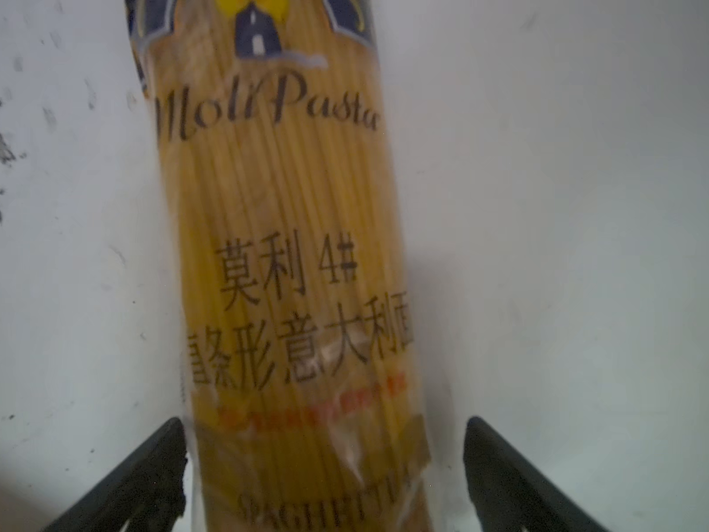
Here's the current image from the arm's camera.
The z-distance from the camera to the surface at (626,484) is 4 in.
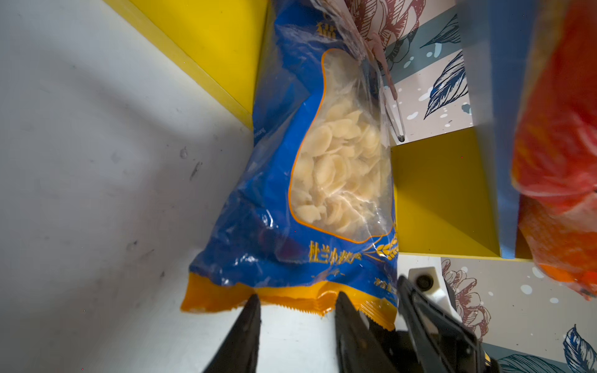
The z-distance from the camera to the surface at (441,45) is 16 in.
